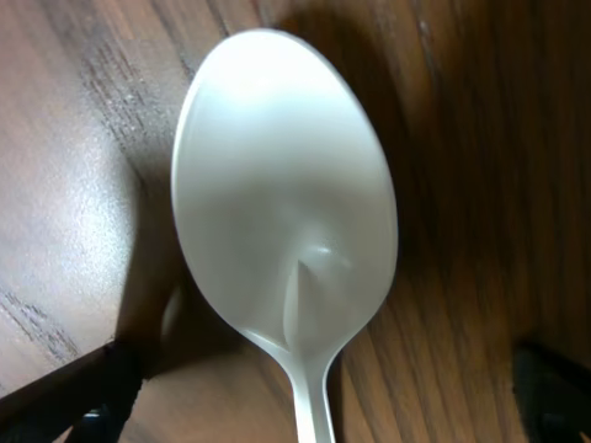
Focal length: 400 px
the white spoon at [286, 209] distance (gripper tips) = 4 cm
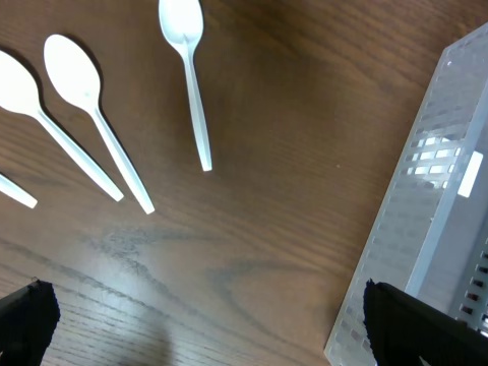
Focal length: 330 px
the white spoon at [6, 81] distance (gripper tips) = 27 cm
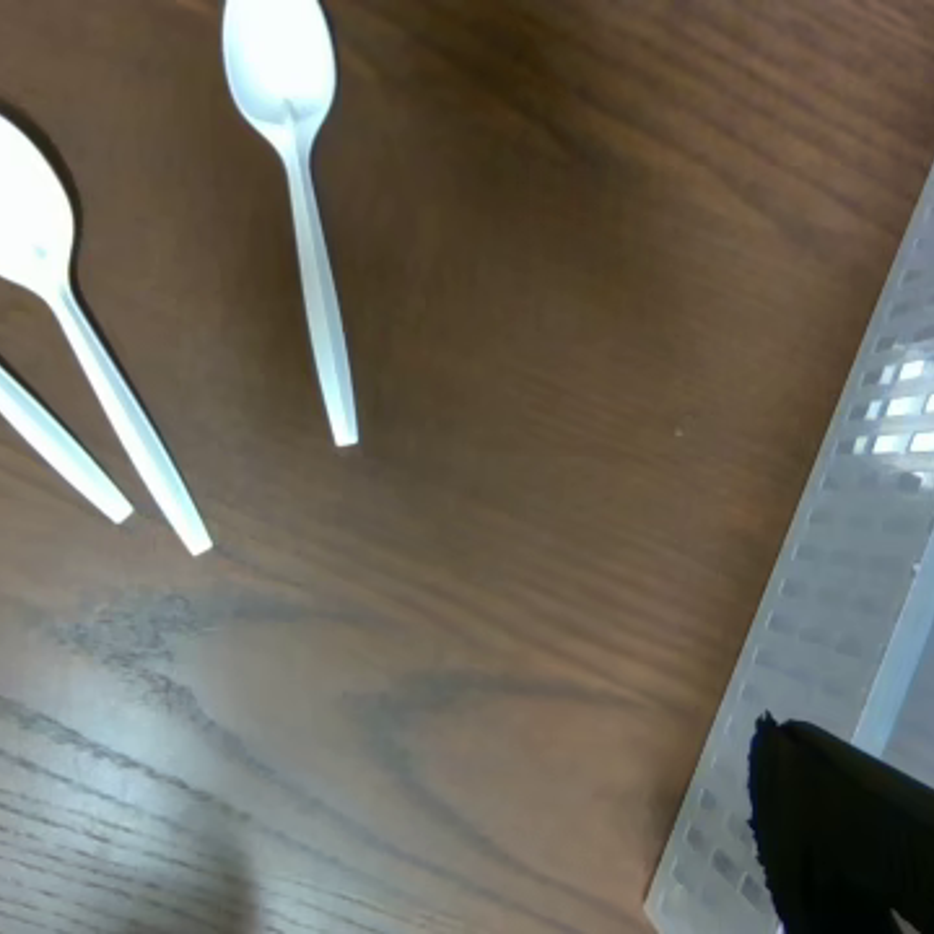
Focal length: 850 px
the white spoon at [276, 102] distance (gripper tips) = 25 cm
